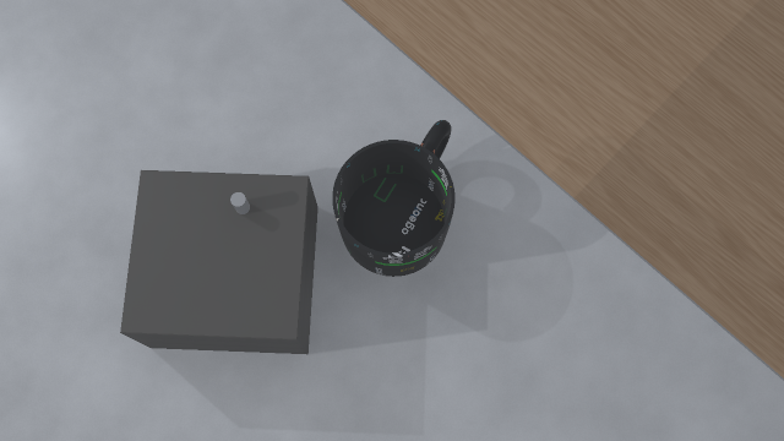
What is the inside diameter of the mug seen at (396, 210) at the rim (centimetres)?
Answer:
~6.6 cm
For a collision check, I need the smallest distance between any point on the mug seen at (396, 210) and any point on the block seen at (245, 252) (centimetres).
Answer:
~1.4 cm
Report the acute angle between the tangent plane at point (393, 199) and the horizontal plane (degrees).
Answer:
~0°
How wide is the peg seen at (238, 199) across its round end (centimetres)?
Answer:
~0.8 cm
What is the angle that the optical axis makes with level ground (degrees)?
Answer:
~74°
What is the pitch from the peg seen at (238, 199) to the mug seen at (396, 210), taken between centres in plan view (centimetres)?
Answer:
~8.6 cm
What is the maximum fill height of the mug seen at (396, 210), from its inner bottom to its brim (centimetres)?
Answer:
~5.3 cm
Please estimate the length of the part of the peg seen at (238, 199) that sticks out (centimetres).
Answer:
~1.6 cm
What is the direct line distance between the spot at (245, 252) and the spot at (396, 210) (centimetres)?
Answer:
~11.0 cm
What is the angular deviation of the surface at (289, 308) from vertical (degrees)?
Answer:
~90°
